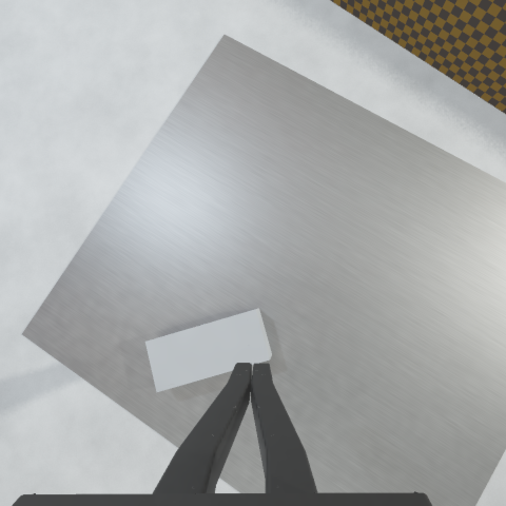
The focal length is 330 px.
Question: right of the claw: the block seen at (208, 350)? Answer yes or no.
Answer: No.

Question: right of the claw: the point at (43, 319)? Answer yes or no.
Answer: No.

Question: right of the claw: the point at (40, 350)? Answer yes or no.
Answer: No.

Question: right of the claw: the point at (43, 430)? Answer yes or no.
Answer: No.

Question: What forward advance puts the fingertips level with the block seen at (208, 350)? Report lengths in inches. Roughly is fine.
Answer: 3 in.

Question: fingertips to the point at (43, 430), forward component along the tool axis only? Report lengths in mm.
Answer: 96 mm.

